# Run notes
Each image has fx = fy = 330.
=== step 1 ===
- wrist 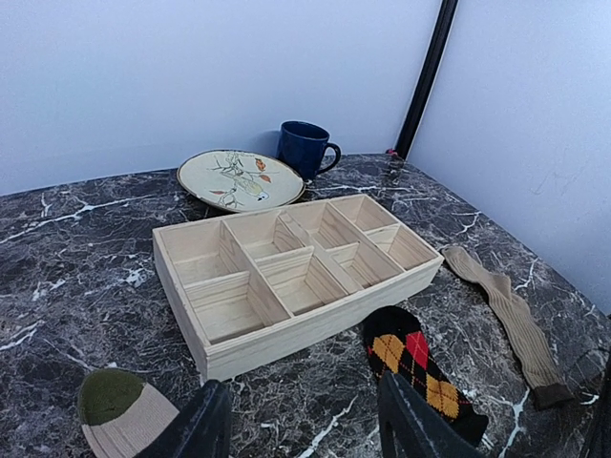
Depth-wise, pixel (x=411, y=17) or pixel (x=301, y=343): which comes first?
pixel (x=301, y=343)
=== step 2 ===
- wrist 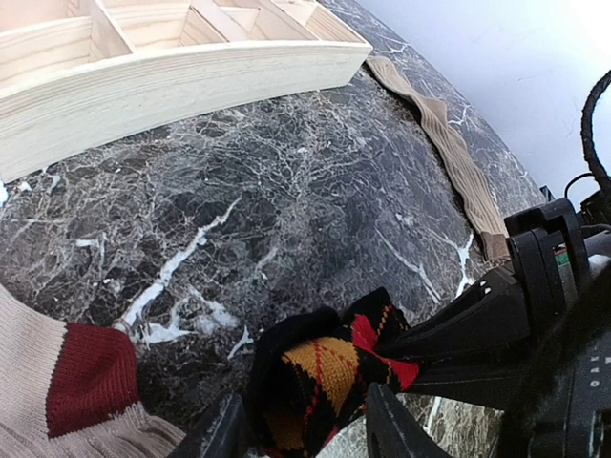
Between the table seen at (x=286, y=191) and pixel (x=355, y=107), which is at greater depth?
pixel (x=355, y=107)
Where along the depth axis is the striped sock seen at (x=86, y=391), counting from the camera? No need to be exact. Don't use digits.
nine centimetres
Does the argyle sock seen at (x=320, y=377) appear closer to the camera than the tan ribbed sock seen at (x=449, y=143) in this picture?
yep
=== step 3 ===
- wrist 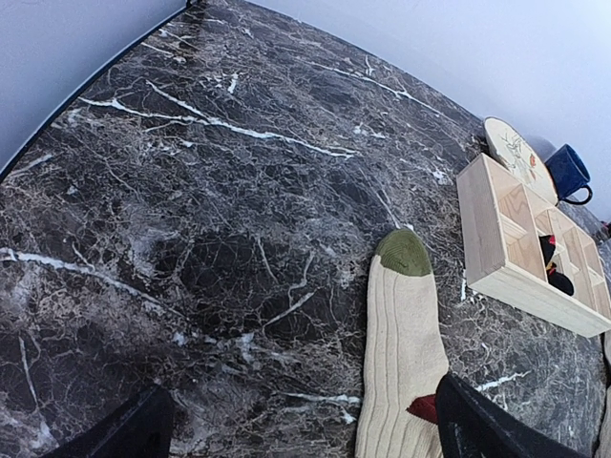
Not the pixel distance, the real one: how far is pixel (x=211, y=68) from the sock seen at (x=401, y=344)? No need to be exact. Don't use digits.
thirty-four centimetres
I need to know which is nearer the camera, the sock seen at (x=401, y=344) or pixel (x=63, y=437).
pixel (x=63, y=437)
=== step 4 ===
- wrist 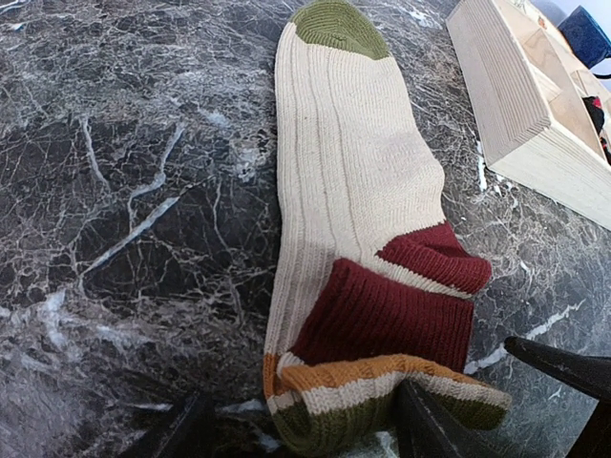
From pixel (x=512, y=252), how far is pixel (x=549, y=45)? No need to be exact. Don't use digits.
twenty centimetres
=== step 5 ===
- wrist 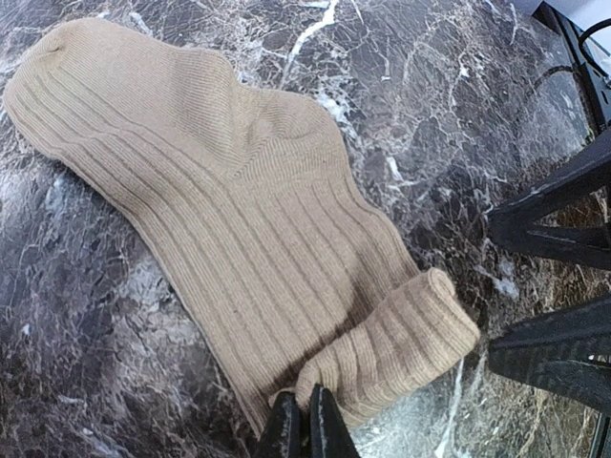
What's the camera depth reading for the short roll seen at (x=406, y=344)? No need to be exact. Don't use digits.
eight centimetres
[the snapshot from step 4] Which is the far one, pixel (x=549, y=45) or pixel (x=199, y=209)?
pixel (x=549, y=45)
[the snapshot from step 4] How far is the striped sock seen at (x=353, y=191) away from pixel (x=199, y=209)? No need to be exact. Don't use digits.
six centimetres
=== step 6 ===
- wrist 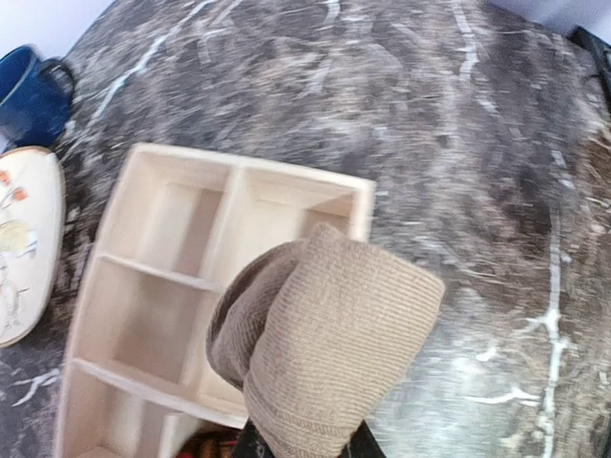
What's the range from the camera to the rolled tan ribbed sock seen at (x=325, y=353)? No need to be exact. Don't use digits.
six centimetres
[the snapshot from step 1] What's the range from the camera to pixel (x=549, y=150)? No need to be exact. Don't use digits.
fifty-six centimetres
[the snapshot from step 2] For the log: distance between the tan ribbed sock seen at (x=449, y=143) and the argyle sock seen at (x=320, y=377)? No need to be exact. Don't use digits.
thirty-four centimetres
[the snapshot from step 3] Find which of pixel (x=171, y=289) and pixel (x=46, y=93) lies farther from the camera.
pixel (x=46, y=93)
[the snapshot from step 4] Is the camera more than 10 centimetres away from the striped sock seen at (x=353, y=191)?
yep
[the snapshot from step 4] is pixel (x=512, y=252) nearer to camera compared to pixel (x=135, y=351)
nope
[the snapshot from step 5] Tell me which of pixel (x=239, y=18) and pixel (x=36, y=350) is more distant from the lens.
pixel (x=239, y=18)
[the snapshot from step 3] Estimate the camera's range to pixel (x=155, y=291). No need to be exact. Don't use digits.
twenty centimetres
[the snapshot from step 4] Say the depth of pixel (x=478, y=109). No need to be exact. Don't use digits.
eighteen centimetres
